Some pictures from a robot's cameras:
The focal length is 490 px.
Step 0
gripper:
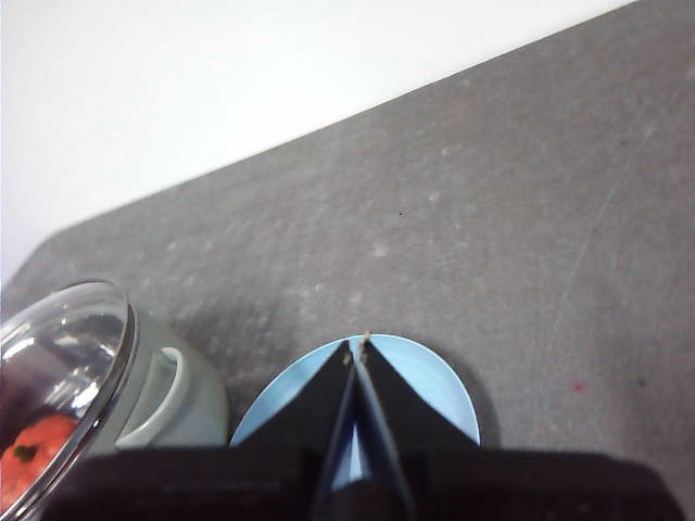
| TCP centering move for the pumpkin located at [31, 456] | left: 237 mm, then down: 192 mm |
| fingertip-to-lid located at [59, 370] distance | 420 mm |
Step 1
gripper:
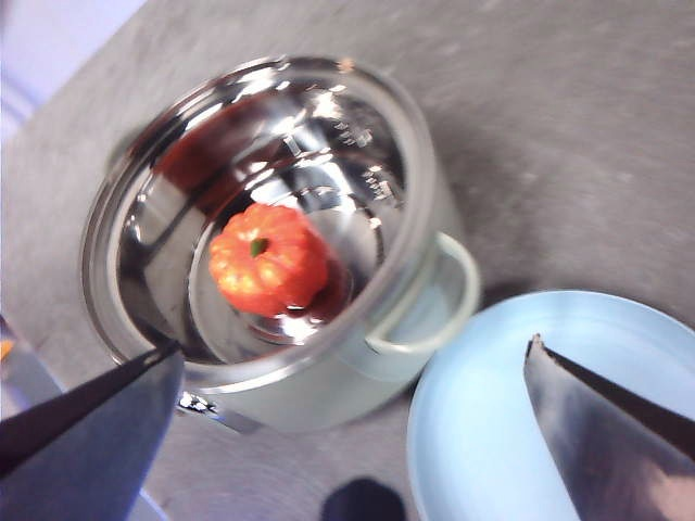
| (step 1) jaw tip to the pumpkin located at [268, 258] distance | 193 mm |
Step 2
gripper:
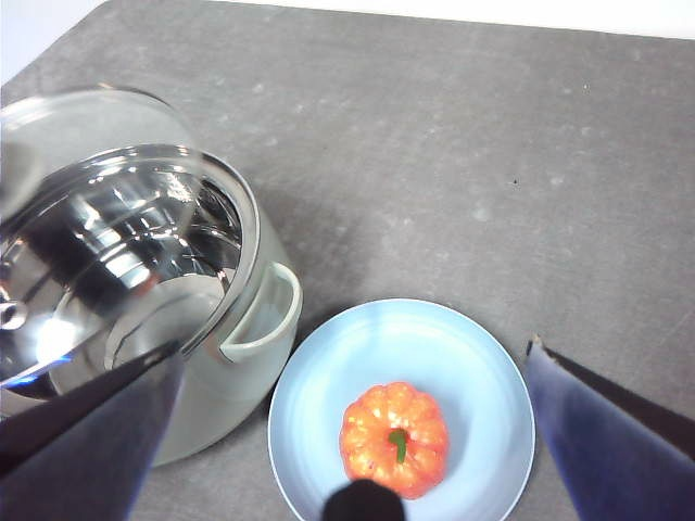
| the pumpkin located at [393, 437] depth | 328 mm |
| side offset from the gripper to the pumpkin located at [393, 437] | right: 25 mm |
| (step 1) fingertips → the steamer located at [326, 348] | 108 mm |
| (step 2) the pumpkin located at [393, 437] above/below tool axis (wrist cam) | down: 158 mm |
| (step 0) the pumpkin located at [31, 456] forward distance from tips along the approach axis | 167 mm |
